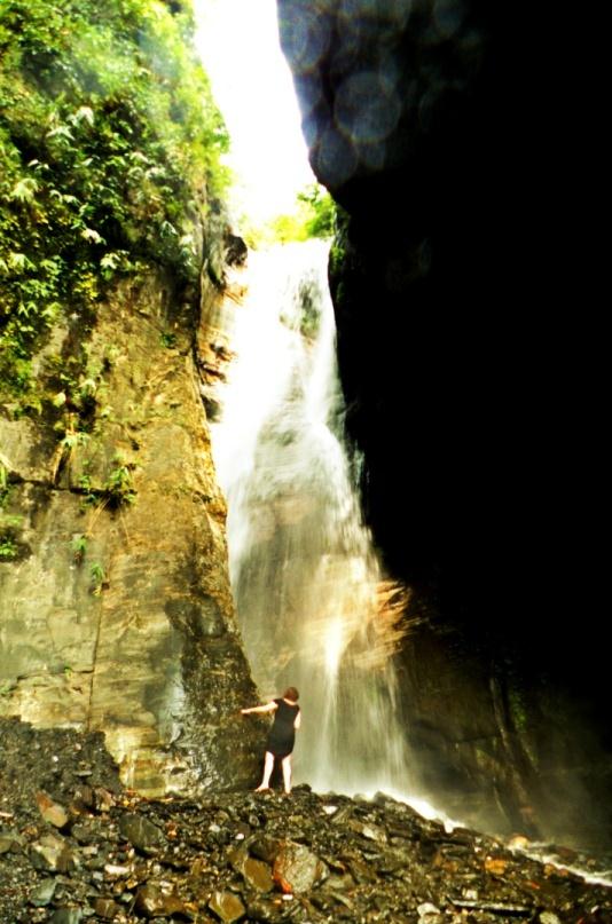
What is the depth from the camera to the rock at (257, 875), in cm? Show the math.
Edge pixels: (257, 859), (257, 892)
Real size across the line of sight ≈ 24.8 cm
Size in pixels = 892 - 859 = 33 px
Focal length ≈ 510 px
Depth = focal length × real size / size in pixels = 510 × 24.8 / 33 = 383.3 cm
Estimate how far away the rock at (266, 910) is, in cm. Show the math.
Edge pixels: (246, 912), (289, 912)
Real size across the line of sight ≈ 30.3 cm
Size in pixels = 289 - 246 = 43 px
Depth = focal length × real size / size in pixels = 510 × 30.3 / 43 = 359.4 cm
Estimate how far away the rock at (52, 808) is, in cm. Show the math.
Edge pixels: (35, 799), (68, 823)
Real size across the line of sight ≈ 33.4 cm
Size in pixels = √((68 - 35)² + (823 - 799)²) = 41 px
Depth = focal length × real size / size in pixels = 510 × 33.4 / 41 = 415.5 cm
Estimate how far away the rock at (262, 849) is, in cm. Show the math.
Edge pixels: (248, 850), (278, 850)
Real size across the line of sight ≈ 24.4 cm
Size in pixels = 278 - 248 = 30 px
Depth = focal length × real size / size in pixels = 510 × 24.4 / 30 = 414.8 cm
